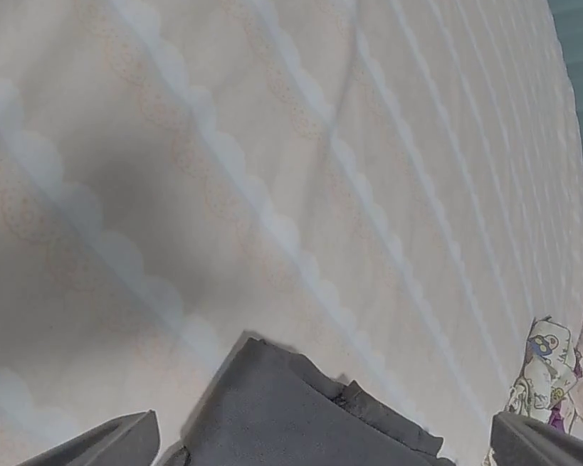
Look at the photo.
the surface at (x=354, y=146)–the surface at (x=576, y=66) distance ... 143.7 cm
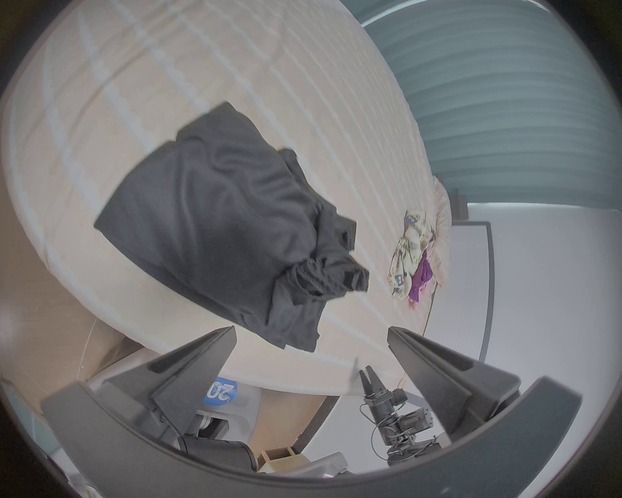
the surface at (x=320, y=128)–the surface at (x=343, y=133) distance ... 7.0 cm
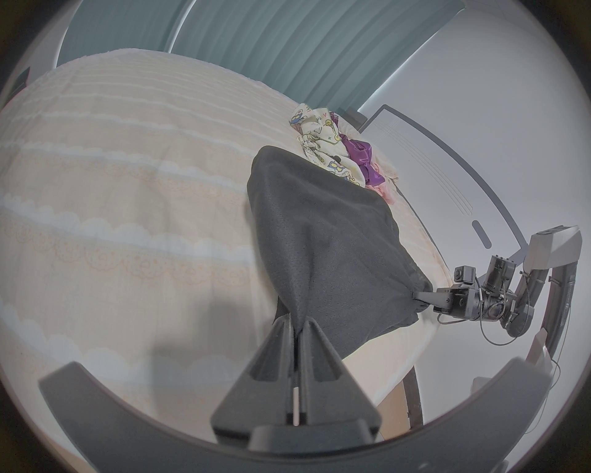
the surface at (x=187, y=236)–the surface at (x=406, y=341) distance ... 28.1 cm
